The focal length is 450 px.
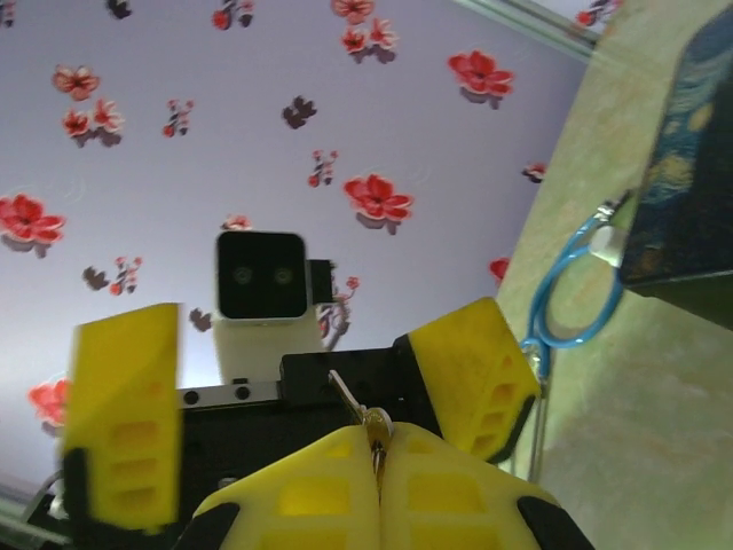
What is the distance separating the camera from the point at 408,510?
0.202ft

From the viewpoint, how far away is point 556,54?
762 millimetres

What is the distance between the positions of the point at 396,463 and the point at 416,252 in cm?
67.6

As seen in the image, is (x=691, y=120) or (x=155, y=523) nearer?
(x=155, y=523)

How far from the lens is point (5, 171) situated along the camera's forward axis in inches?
27.71

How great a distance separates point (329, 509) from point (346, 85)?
2.486ft

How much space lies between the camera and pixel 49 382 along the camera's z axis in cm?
70.2

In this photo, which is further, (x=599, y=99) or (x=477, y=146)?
(x=477, y=146)

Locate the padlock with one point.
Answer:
(372, 426)

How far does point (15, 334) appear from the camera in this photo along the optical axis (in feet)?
2.30

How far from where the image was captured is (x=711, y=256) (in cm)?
19.8

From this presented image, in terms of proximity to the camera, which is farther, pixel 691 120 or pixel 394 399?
pixel 691 120

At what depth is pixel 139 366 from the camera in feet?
0.33

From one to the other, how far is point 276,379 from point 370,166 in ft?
1.94

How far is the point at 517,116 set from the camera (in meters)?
0.76

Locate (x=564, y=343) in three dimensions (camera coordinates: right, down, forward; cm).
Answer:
(19.0, 6.6, 43.4)

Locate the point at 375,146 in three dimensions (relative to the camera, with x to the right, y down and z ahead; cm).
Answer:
(0.9, -21.5, 74.2)

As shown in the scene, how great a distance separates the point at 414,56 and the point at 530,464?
0.64 meters
